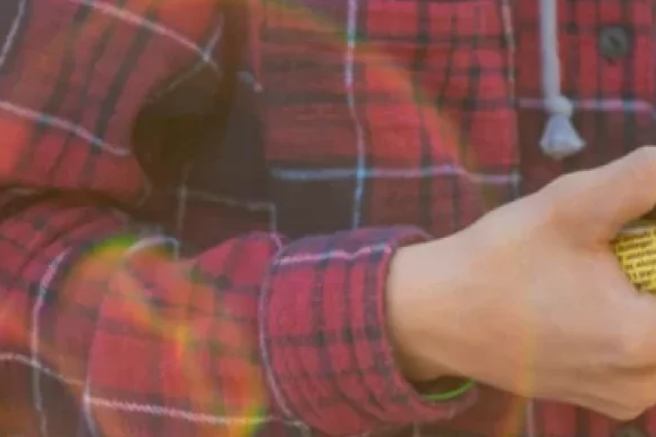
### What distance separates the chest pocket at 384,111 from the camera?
The range from the camera to the chest pocket at 384,111 is 95.0 cm.

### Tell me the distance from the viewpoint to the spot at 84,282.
The depth at the spot at 84,282 is 90.7 cm.

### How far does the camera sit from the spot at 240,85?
In camera coordinates, the spot at 240,85 has a depth of 96.4 cm.

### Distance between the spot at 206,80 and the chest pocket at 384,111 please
Going straight from the spot at 206,80 to the chest pocket at 384,111 covers 8.3 cm.

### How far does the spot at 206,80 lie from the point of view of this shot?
In camera coordinates, the spot at 206,80 has a depth of 95.8 cm.

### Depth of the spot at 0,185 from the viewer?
From where the picture was taken, the spot at 0,185 is about 92.1 cm away.

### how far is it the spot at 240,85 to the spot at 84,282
The straight-line distance between the spot at 240,85 and the spot at 84,282 is 11.6 cm.

